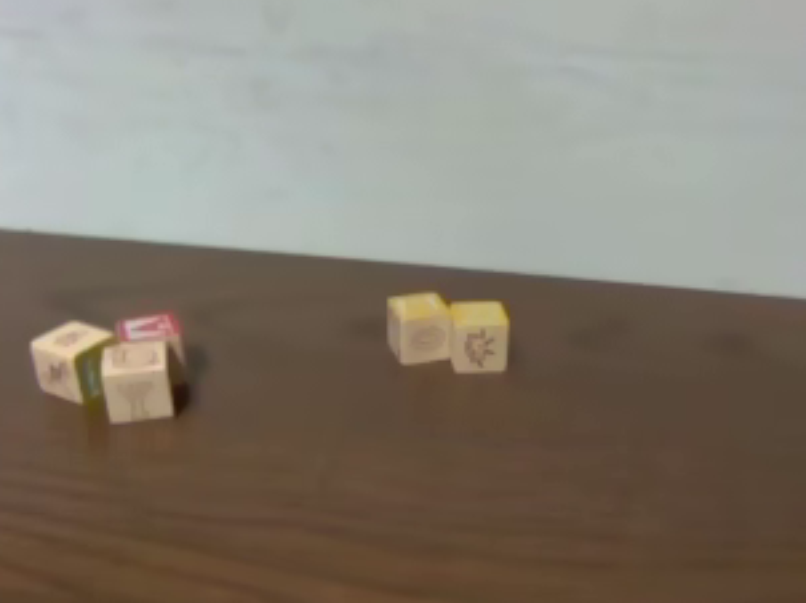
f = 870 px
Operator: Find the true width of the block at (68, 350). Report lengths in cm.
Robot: 3.4 centimeters
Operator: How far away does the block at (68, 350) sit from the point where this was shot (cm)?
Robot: 42.6 centimeters
